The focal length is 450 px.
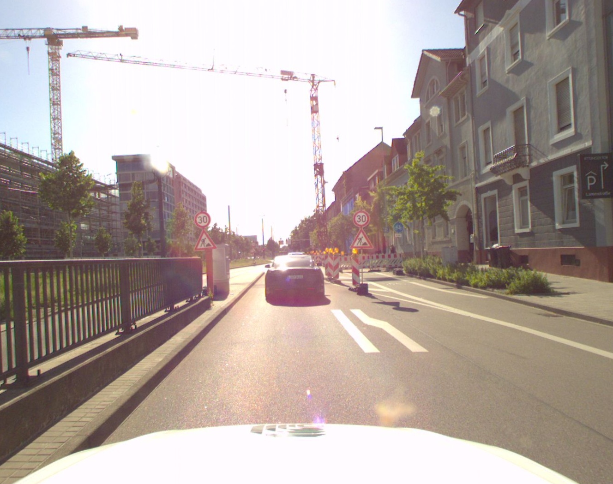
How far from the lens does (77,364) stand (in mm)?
4165

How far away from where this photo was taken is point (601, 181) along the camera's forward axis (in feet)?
51.4

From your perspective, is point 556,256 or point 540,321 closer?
point 540,321

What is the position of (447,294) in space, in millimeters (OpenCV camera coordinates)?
(4586, 1732, 15048)

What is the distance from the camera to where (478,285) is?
54.2 ft

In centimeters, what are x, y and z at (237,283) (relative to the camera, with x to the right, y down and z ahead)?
(-333, 192, 2074)

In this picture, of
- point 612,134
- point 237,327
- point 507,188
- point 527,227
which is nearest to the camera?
point 237,327

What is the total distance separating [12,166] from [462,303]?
3213 inches

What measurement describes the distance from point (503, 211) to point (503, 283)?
8.76 metres

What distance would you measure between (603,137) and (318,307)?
11.9m

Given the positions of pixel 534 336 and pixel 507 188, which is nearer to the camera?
pixel 534 336

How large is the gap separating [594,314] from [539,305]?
6.41ft

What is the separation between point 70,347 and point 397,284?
52.6 feet

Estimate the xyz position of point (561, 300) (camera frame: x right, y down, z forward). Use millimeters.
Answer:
(6643, 1537, 12170)

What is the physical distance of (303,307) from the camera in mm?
12209

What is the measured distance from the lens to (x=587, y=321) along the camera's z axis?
32.0 ft

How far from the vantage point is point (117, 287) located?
226 inches

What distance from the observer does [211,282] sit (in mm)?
13929

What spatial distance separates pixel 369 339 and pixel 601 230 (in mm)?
12681

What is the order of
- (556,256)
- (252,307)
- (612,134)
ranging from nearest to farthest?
1. (252,307)
2. (612,134)
3. (556,256)

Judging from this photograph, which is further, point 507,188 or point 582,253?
point 507,188

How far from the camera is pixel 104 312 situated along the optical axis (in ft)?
17.3

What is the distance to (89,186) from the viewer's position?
18.1m
